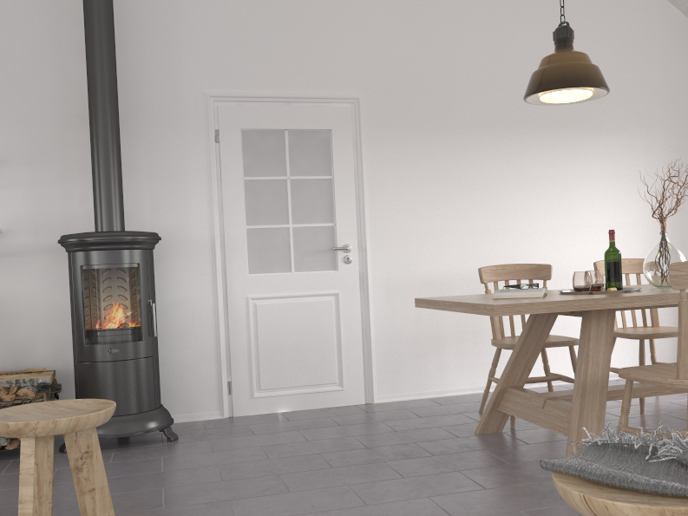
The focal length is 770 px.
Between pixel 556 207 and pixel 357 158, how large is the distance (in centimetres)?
152

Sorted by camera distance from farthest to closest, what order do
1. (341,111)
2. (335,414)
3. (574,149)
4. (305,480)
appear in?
(574,149), (341,111), (335,414), (305,480)

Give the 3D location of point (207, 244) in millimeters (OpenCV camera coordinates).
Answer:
(-865, -82, 4947)

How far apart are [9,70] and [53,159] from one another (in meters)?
0.57

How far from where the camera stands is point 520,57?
549cm

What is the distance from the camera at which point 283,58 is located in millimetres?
5091

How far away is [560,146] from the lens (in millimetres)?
5550

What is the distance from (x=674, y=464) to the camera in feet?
5.17

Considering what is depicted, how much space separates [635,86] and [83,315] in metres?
4.20

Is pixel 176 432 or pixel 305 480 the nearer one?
pixel 305 480

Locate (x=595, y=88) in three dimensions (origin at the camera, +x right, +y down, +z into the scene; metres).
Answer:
(1.17, -0.79, 3.56)

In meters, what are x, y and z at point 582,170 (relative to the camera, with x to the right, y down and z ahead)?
(1.75, -0.64, 5.59)

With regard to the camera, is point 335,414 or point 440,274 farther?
point 440,274

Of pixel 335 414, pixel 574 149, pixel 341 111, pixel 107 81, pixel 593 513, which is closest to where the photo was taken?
pixel 593 513

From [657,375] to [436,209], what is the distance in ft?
8.54

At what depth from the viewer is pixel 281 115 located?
5.08m

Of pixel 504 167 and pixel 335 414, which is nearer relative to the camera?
pixel 335 414

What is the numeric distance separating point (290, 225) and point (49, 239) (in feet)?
4.82

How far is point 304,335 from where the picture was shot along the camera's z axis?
508cm

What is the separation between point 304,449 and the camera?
3.95 meters

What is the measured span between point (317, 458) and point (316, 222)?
185 centimetres

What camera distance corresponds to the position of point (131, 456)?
4015 millimetres

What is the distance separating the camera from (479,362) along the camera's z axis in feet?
17.6
